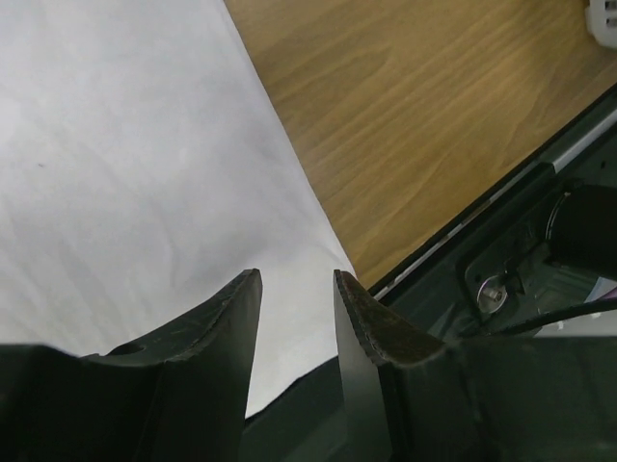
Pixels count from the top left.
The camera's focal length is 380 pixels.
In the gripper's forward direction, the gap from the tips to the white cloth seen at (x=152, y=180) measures 4 centimeters.
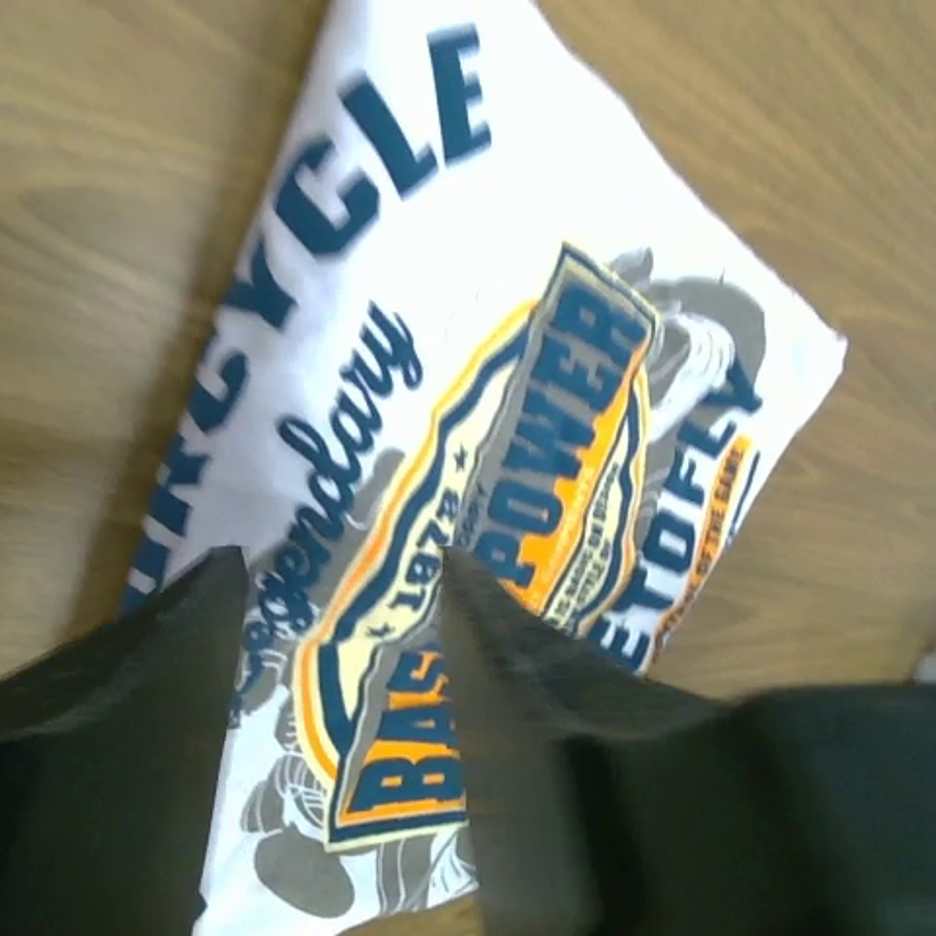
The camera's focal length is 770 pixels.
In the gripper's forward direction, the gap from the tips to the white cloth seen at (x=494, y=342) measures 8 centimeters.
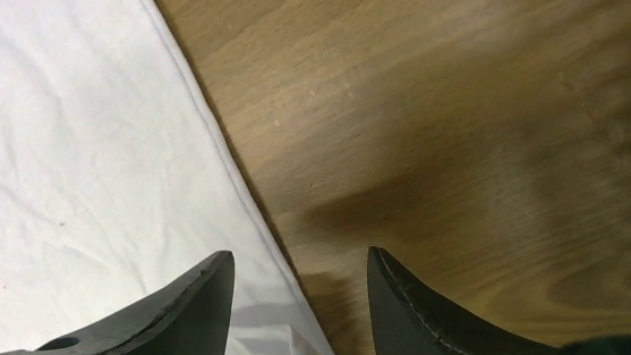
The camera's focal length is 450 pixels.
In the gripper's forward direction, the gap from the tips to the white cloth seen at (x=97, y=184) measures 5 centimeters.
